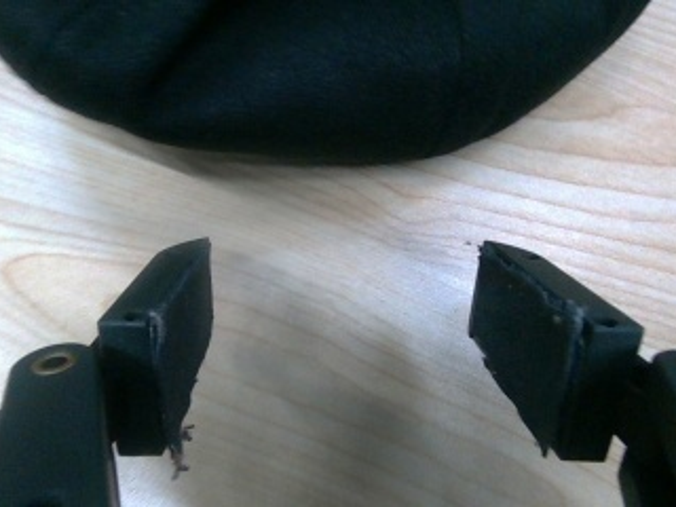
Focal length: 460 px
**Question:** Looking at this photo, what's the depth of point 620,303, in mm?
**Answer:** 143

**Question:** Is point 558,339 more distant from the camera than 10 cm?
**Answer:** no

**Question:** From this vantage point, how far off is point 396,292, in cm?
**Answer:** 13.2

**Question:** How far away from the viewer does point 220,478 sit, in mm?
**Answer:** 109

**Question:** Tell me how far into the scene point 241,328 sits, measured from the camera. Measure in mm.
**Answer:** 122

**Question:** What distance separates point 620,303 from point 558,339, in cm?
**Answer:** 8.6

